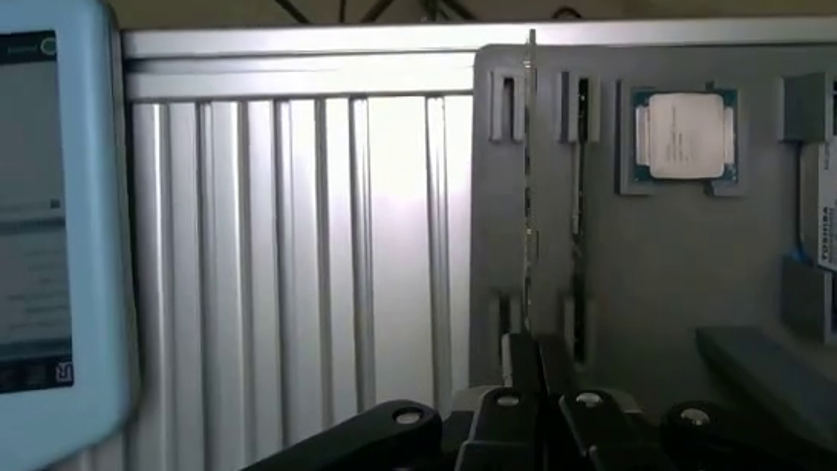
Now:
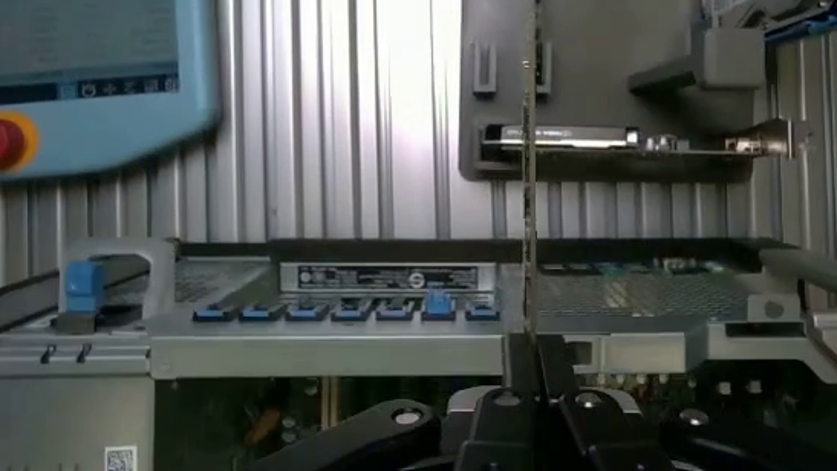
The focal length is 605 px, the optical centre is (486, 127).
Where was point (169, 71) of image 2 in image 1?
[60, 351]
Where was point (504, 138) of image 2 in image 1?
out of view
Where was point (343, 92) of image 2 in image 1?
[311, 350]
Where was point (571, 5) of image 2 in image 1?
[621, 234]
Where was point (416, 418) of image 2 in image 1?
on the gripper
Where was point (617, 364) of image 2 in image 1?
out of view
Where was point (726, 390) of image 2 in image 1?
out of view
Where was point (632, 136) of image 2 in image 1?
out of view
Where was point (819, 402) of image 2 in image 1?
out of view
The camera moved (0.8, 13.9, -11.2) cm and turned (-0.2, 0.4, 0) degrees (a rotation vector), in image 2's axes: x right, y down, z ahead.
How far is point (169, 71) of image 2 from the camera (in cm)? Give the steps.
Same point in image 1: (60, 351)
Lens distortion: small
With the camera's turn undone = (60, 351) rotated by (0.2, -0.4, 0) degrees = (54, 350)
Parallax in y = 350 - 71 = 279 px
Pixels from centre = 350 - 127 = 223 px
Depth = (focal length · move down - pixels from centre · move ahead) / parallax = (605 · 13.9 - 223 · (-11.2)) / 279 = (8409.5 - (-2497.6)) / 279 = 10907.1 / 279 = 39.1 cm
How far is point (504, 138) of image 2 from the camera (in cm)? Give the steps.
Same point in image 1: out of view, so can't triangulate
Depth by eye ≈ 34.6 cm
